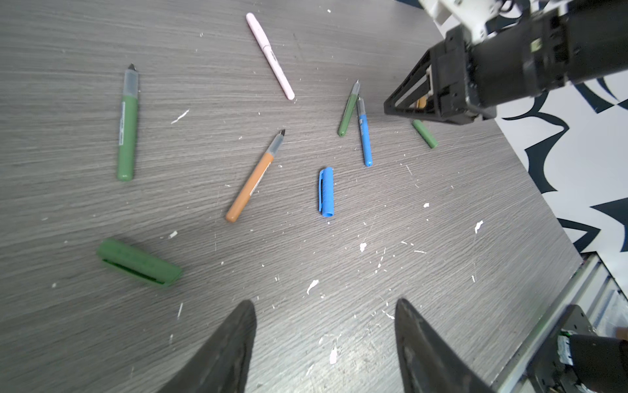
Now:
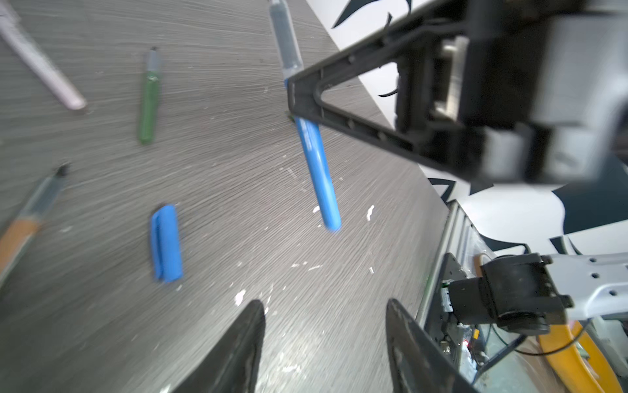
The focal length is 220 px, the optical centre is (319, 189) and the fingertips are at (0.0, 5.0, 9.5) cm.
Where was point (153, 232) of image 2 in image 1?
[319, 182]
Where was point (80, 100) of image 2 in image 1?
[293, 95]
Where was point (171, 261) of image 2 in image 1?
[328, 203]
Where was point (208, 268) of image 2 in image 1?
[345, 217]
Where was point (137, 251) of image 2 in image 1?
[310, 190]
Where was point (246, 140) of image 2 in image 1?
[378, 136]
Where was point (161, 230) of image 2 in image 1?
[324, 181]
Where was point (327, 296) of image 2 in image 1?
[427, 280]
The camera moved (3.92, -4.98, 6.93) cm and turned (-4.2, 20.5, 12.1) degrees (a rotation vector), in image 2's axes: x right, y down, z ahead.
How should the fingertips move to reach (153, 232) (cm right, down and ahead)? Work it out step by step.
Match in image 1: (319, 182)
Lens distortion: small
Without the rotation = (319, 182) rotated by (4.2, -20.5, -12.1) degrees = (234, 174)
Shift in x = 234 - 153 = 81 px
Pixels from centre = 234 - 319 = -85 px
Depth = (focal length × move right - pixels from centre × move ahead) / shift = (220 × 3.92 - (-85) × 6.93) / 81 = (862.4 - (-589.05)) / 81 = 1451.45 / 81 = 17.9 cm
Right of the camera ≈ -13.7 cm
Down from the camera ≈ 3.3 cm
Offset = (right, down, depth) - fingertips = (-13.7, 3.3, 17.9) - (0.0, 5.0, 9.5) = (-13.7, -1.7, 8.4) cm
Between the fingers? no
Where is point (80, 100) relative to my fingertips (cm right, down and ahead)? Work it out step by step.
Match in image 1: (293, 95)
Lens distortion: small
Without the rotation = (293, 95) rotated by (4.2, -20.5, -12.1) degrees = (178, 79)
Shift in x = 178 - 80 = 98 px
Pixels from centre = 178 - 319 = -141 px
Depth = (focal length × move right - pixels from centre × move ahead) / shift = (220 × 3.92 - (-141) × 6.93) / 98 = (862.4 - (-977.13)) / 98 = 1839.53 / 98 = 18.8 cm
Right of the camera ≈ -20.6 cm
Down from the camera ≈ -7.1 cm
Offset = (right, down, depth) - fingertips = (-20.6, -7.1, 18.8) - (0.0, 5.0, 9.5) = (-20.6, -12.1, 9.3) cm
Between the fingers? no
